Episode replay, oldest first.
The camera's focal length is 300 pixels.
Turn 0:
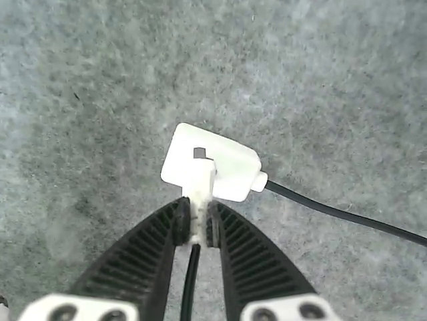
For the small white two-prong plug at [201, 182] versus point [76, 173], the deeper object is point [76, 173].
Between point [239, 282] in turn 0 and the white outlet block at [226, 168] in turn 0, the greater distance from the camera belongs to the white outlet block at [226, 168] in turn 0.
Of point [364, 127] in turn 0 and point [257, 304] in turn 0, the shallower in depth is point [257, 304] in turn 0.
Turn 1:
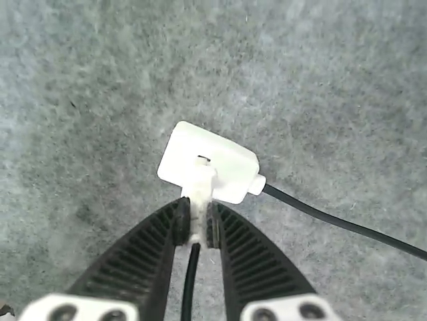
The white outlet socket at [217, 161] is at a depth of 15 centimeters.
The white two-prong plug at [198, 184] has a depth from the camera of 14 centimeters.
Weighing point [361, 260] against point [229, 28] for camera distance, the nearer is point [229, 28].
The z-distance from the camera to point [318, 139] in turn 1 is 17 centimeters.
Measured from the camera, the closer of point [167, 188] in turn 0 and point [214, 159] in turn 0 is point [214, 159] in turn 0.
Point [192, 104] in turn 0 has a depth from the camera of 17 centimeters.
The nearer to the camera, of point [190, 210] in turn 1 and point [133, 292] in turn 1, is point [133, 292] in turn 1.
